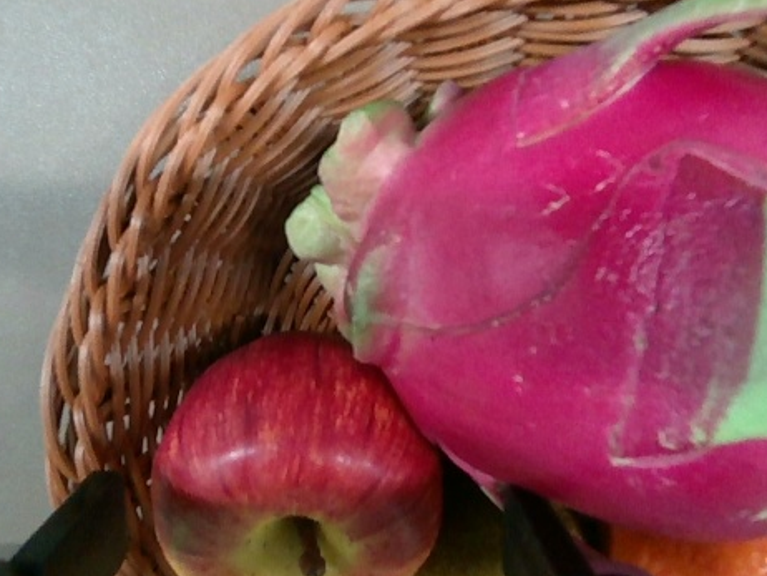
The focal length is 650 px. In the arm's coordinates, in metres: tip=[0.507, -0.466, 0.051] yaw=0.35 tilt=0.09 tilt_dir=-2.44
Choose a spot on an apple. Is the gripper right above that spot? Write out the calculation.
Apple: at (296, 482)
Going straight down, the gripper lands at: (315, 514)
Error right in the image ≈ 0.001 m
Error up in the image ≈ 0.019 m
Image right, in the arm's axes = (cos(yaw), sin(yaw)) = (cos(0.35), sin(0.35)) = (0.939, 0.343)
Image up, in the arm's axes = (-sin(yaw), cos(yaw)) = (-0.343, 0.939)
Move = error right × image right + error up × image up = 0.001 × (0.939, 0.343) + 0.019 × (-0.343, 0.939) = (-0.006, 0.018) m
New position = tip + move = (0.507, -0.466) + (-0.006, 0.018) = (0.501, -0.448) m
Distance to move = √((-0.006)² + 0.018²) = 0.019 m
Lined up (within 0.02 m)? 0.019 < 0.02, so yes
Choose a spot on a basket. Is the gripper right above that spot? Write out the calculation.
Basket: at (176, 248)
Going straight down, the gripper lands at: (315, 514)
Error right in the image ≈ -0.033 m
Error up in the image ≈ 0.069 m
Image right, in the arm's axes = (cos(yaw), sin(yaw)) = (cos(0.35), sin(0.35)) = (0.939, 0.343)
Image up, in the arm's axes = (-sin(yaw), cos(yaw)) = (-0.343, 0.939)
Move = error right × image right + error up × image up = -0.033 × (0.939, 0.343) + 0.069 × (-0.343, 0.939) = (-0.055, 0.053) m
New position = tip + move = (0.507, -0.466) + (-0.055, 0.053) = (0.452, -0.413) m
Distance to move = √((-0.055)² + 0.053²) = 0.076 m
Lined up (within 0.02 m)? 0.076 ≥ 0.02, so no
